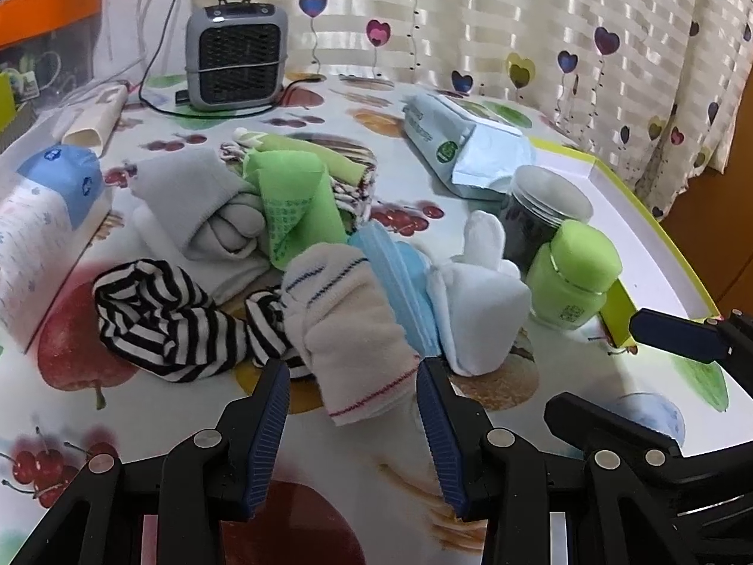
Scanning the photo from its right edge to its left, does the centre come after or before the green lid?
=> After.
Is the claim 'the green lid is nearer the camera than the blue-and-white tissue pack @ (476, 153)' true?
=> Yes.
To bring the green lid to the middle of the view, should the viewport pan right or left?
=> Right.
